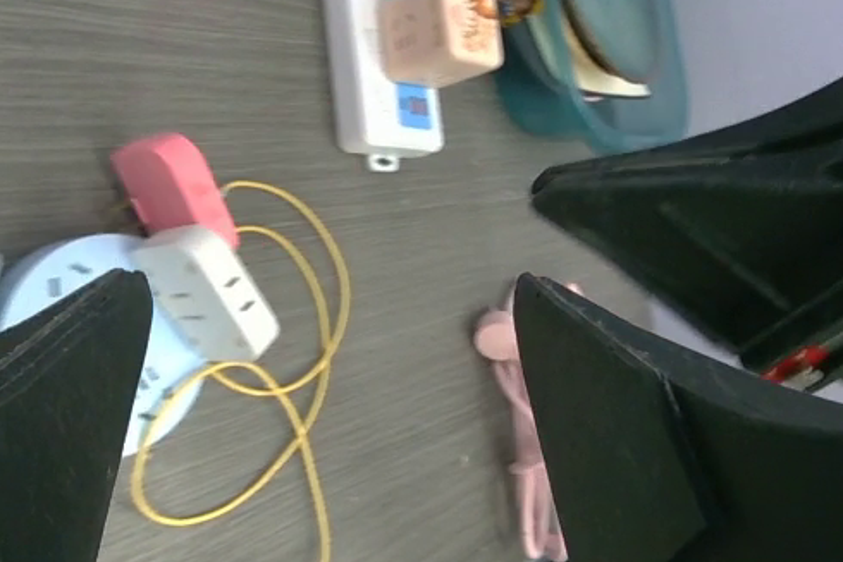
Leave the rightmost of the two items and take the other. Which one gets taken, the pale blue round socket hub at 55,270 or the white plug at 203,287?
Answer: The pale blue round socket hub
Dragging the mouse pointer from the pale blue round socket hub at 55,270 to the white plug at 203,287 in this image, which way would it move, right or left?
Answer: Right
